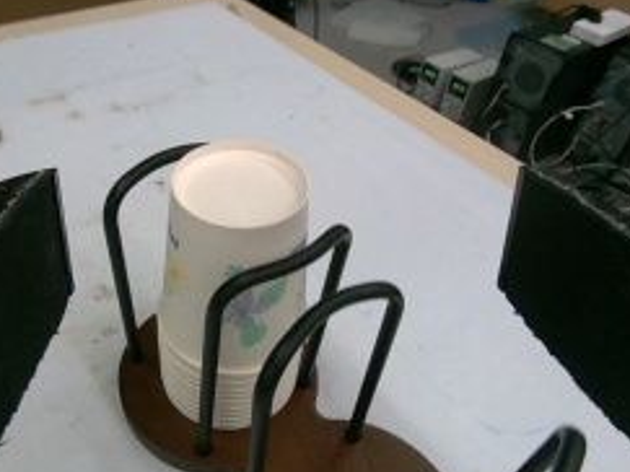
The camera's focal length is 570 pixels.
Question: What's the range from the camera to the surface at (467, 16)? Roughly is fine.
Answer: 268 centimetres.

Question: Need to know if the surface at (392, 66) is further from the camera than the surface at (348, 6). Write 1 for yes and 0 for no.
Answer: 0

Question: The surface at (40, 470): more than 60 centimetres from the lens or not? Write 1 for yes and 0 for no.
Answer: 0

Question: Could you estimate how far the surface at (265, 276) is from the camera? Roughly is fine.
Answer: 19 centimetres.

Question: What distance separates the surface at (81, 92) from the camera? Roughly is fine.
Answer: 51 centimetres.

